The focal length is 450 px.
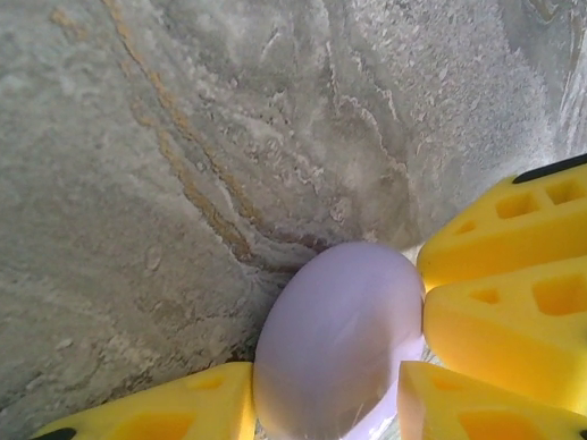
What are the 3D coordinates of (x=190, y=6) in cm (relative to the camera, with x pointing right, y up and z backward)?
(-1.5, 3.2, -6.6)

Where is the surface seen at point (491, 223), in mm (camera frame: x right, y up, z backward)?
(50, -1, -109)

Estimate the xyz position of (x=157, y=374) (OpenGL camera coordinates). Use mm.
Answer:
(-24, -28, -81)

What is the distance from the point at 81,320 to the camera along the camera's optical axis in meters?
0.069

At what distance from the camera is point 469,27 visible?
0.119 meters

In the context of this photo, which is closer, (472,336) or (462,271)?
(472,336)

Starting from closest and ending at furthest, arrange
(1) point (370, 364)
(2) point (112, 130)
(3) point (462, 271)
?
(2) point (112, 130)
(1) point (370, 364)
(3) point (462, 271)

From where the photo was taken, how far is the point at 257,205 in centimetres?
8.6

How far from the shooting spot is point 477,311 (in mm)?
88

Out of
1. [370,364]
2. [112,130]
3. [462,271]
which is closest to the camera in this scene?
[112,130]

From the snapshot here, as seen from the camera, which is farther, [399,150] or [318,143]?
[399,150]

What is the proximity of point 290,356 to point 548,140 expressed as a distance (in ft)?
0.542

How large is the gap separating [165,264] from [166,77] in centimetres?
3.0

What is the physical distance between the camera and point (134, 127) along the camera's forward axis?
0.066m

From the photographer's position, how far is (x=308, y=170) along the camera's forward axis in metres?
0.092

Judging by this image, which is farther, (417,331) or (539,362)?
(417,331)

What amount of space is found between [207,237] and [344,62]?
4.5cm

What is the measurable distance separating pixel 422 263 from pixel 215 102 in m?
0.068

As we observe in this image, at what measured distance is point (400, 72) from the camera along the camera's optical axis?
4.10 inches

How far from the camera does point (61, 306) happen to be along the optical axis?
66mm

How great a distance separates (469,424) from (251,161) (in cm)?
5.7

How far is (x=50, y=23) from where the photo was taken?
0.182 ft
